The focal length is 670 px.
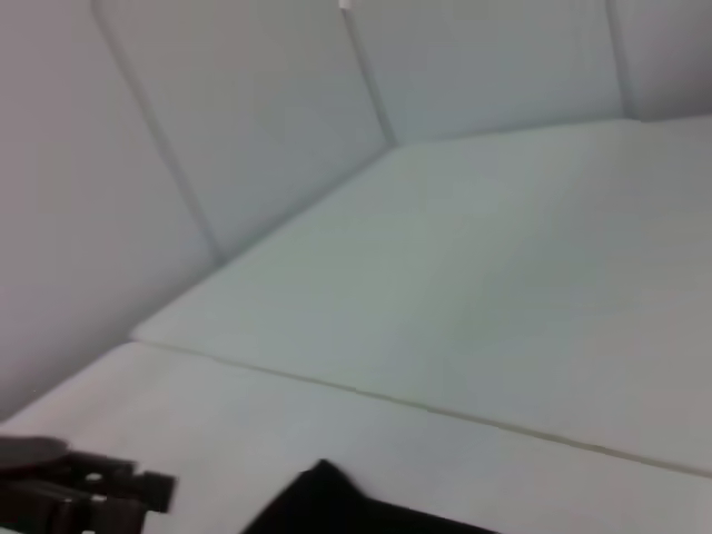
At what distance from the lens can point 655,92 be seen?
33.90 inches

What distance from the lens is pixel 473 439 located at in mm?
451

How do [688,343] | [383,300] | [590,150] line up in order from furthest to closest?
[590,150] → [383,300] → [688,343]

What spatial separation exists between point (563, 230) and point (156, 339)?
464 mm

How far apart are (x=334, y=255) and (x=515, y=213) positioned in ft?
0.725

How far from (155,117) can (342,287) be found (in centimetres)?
34.3

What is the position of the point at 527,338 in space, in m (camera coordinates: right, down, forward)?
(0.131, 0.055, 0.534)

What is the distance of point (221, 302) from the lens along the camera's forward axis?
31.93 inches

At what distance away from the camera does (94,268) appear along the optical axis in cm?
83.0

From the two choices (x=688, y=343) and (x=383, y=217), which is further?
(x=383, y=217)

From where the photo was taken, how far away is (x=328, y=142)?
1.057 metres

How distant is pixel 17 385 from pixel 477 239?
21.81 inches

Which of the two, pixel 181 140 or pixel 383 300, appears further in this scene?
pixel 181 140

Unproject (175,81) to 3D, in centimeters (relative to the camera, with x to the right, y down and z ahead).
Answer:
(-23.9, -24.0, 86.8)

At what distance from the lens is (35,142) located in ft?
2.511

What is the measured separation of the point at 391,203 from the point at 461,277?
11.09 inches

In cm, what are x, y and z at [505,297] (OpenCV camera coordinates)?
(12.8, 2.5, 60.1)

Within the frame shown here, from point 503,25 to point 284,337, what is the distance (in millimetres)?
544

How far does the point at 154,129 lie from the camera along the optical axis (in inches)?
33.72

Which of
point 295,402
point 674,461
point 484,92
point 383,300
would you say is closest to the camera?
point 674,461

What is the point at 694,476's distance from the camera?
368 millimetres

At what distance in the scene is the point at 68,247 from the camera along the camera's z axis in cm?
80.7

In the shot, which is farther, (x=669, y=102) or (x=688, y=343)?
(x=669, y=102)
